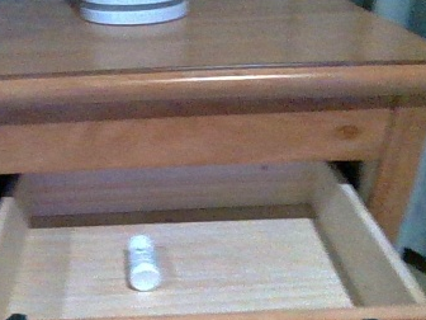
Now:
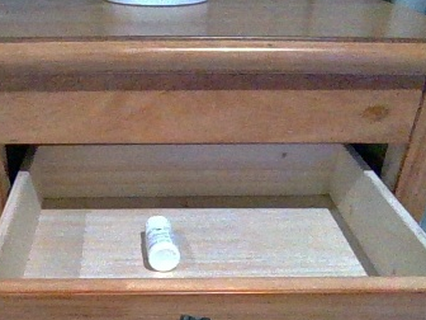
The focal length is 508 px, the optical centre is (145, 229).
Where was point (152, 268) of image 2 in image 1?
[134, 288]
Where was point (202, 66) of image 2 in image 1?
[172, 96]
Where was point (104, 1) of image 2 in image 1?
[83, 21]
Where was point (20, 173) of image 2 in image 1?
[4, 199]
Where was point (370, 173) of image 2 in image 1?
[347, 187]
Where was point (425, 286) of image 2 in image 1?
[381, 318]
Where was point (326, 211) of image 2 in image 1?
[307, 221]
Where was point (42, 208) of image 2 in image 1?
[29, 228]
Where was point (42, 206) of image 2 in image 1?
[30, 225]
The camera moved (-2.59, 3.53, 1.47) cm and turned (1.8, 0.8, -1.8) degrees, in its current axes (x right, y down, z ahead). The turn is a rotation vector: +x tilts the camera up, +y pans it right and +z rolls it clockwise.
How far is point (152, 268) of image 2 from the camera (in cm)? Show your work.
Match in image 1: (134, 288)
Lens distortion: small
With the camera's turn undone = (134, 288) rotated by (-1.8, -0.8, 1.8) degrees = (125, 304)
Disparity in y = 304 - 268 = 36 px
Pixels from centre = 304 - 229 = 75 px
Depth = (focal length * move down - pixels from centre * move ahead) / disparity = (508 * 3.53 - 75 * 1.47) / 36 = (1793.24 - 110.25) / 36 = 1682.99 / 36 = 46.7 cm
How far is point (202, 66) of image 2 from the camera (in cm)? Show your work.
Match in image 1: (172, 96)
Lens distortion: small
With the camera's turn undone = (172, 96) rotated by (-1.8, -0.8, 1.8) degrees = (169, 114)
Disparity in y = 114 - 66 = 48 px
Pixels from centre = 114 - 229 = -115 px
Depth = (focal length * move down - pixels from centre * move ahead) / disparity = (508 * 3.53 - (-115) * 1.47) / 48 = (1793.24 - (-169.05)) / 48 = 1962.29 / 48 = 40.9 cm
